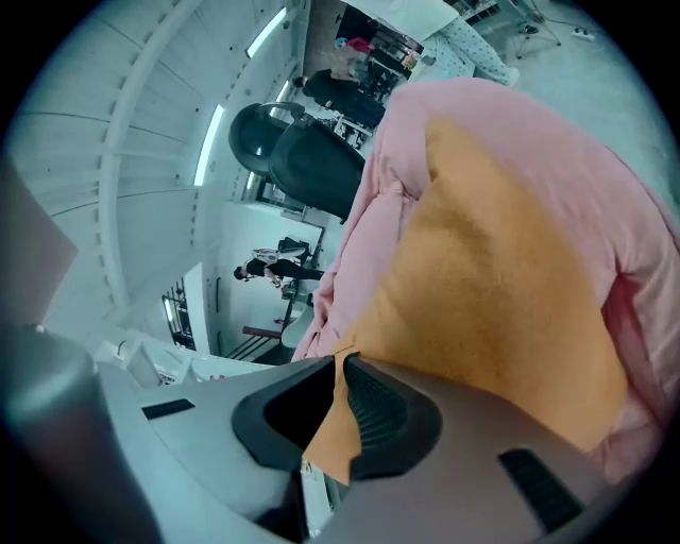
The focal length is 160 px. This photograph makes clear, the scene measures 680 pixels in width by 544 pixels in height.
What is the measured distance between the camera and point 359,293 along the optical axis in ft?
0.596

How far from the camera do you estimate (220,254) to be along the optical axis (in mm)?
3755

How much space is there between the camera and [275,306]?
476.5 cm

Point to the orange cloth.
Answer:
(498, 286)

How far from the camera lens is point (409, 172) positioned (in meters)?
0.138

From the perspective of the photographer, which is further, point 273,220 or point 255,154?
point 273,220

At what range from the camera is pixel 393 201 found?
6.08 inches

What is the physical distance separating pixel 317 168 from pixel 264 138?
6.55 inches

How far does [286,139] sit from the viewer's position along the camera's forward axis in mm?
290

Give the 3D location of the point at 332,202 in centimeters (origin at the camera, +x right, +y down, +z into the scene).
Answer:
(-1.8, -15.9, 32.7)

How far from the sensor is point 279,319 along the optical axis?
194.78 inches

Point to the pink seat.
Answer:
(466, 100)

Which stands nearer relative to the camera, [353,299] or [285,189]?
[353,299]

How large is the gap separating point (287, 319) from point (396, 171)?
17.538 feet

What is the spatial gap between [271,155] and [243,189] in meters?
5.204

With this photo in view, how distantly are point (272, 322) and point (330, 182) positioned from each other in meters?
5.378

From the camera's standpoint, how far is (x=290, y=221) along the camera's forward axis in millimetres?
4057

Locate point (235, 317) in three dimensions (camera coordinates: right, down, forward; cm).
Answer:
(-334.1, 131.4, 446.3)

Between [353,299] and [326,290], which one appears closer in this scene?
[353,299]
